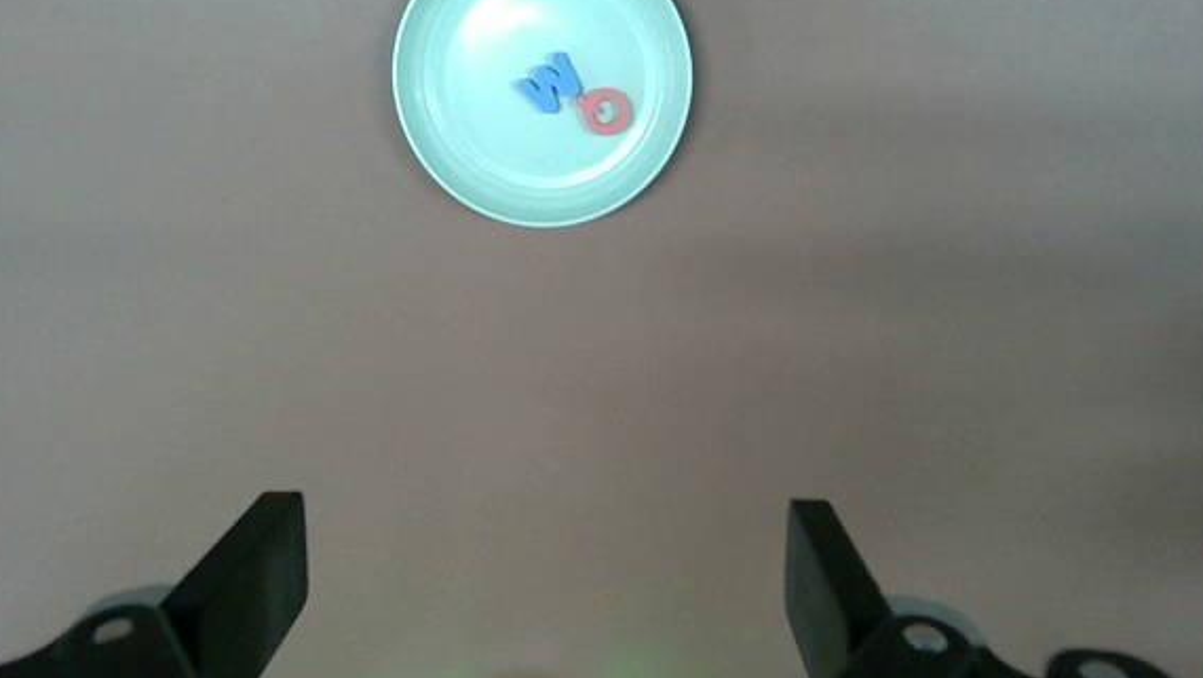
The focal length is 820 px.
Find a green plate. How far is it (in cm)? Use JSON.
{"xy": [543, 53], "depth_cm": 55.8}
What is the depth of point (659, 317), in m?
0.61
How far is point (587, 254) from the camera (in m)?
0.60
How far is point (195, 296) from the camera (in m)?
0.61
